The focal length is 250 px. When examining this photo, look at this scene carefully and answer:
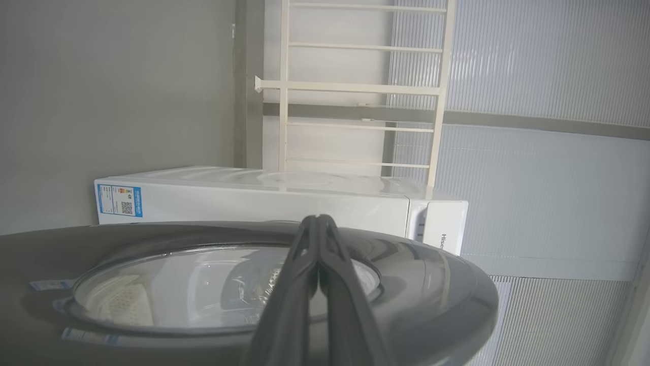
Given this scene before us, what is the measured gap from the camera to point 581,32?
1.030 m

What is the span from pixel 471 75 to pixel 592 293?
4.593 feet

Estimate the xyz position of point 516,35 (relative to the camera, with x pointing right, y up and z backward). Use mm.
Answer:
(857, 628, -1065)

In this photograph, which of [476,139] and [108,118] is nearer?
[108,118]

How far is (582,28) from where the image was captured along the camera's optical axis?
1.026 meters

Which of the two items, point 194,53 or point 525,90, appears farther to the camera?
point 525,90

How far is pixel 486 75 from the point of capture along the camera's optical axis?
3.654 feet

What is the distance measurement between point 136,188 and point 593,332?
7.620 ft

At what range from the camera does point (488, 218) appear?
1.274 meters

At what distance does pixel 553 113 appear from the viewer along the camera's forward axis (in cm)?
112.0

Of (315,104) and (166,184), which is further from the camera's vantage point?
(315,104)

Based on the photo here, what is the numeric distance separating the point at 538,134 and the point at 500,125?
19.9cm

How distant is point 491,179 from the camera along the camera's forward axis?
1.232 meters

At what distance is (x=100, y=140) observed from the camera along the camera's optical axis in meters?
0.532

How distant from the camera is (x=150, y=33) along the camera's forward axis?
0.649m

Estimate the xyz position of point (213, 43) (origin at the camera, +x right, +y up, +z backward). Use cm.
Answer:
(-41.7, 50.9, -93.6)

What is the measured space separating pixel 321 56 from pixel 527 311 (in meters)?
1.766
